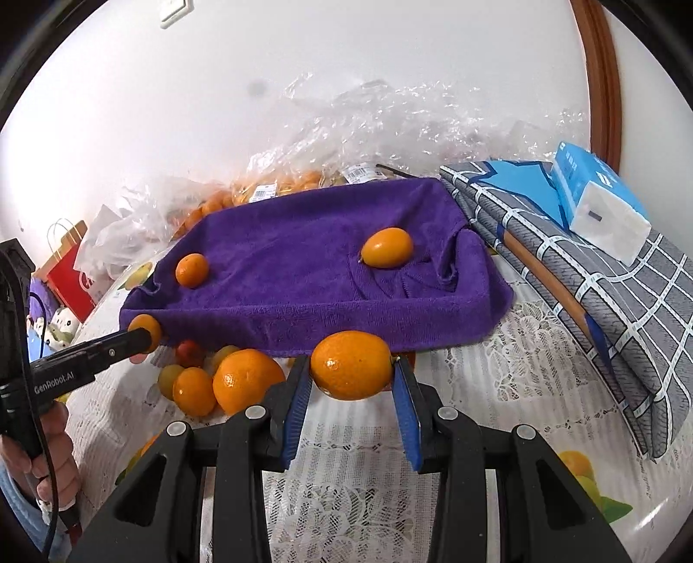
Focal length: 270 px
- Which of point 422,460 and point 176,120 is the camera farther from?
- Point 176,120 lies farther out.
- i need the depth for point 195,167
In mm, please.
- About 459 mm from the camera.
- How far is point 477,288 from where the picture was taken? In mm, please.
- It's roughly 143 mm from the lens.
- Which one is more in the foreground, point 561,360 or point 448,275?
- Point 561,360, it seems.
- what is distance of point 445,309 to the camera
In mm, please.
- Close to 139 mm.
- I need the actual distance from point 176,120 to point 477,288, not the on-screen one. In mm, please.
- I get 623 mm.
